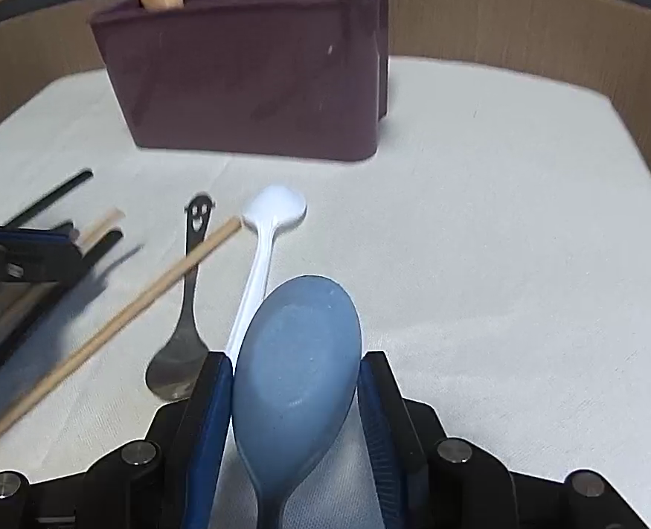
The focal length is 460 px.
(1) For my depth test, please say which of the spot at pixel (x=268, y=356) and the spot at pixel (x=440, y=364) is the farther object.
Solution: the spot at pixel (x=440, y=364)
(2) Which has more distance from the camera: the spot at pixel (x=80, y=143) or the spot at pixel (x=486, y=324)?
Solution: the spot at pixel (x=80, y=143)
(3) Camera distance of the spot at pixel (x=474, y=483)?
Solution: roughly 7.0 centimeters
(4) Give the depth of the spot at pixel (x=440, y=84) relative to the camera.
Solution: roughly 33.8 centimeters
